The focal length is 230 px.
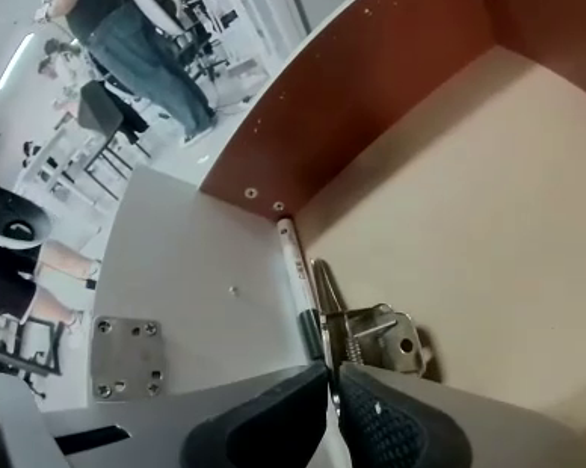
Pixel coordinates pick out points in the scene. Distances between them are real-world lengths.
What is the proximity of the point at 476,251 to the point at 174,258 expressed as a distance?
176mm

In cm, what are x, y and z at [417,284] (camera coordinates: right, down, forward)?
(7.4, 3.0, 12.1)

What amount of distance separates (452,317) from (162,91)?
5.623 ft

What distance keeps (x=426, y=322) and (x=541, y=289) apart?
6.5 centimetres

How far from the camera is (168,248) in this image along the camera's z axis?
0.139 meters

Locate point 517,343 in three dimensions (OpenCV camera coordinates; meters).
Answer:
(0.107, 0.052, 0.070)

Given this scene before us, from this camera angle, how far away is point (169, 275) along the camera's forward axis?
0.421 ft

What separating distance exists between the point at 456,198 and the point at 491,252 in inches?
1.54

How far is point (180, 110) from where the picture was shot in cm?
135.9

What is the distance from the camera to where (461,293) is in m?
0.100

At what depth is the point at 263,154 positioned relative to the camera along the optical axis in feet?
0.569

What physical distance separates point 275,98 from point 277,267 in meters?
0.126

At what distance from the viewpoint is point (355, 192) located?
6.95 inches

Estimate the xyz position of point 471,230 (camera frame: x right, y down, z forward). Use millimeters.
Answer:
(99, -4, 104)

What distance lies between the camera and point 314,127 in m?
0.162

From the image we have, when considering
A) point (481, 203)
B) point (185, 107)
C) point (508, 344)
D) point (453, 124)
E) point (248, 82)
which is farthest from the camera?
point (248, 82)

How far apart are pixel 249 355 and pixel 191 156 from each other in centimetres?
156.1

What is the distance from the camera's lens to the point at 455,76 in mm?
130

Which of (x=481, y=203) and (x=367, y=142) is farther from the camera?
(x=367, y=142)

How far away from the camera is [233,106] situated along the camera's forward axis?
1.504m

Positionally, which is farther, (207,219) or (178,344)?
(207,219)

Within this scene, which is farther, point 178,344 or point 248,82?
point 248,82

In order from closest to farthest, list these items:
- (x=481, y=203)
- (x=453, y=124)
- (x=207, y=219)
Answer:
(x=481, y=203) → (x=453, y=124) → (x=207, y=219)
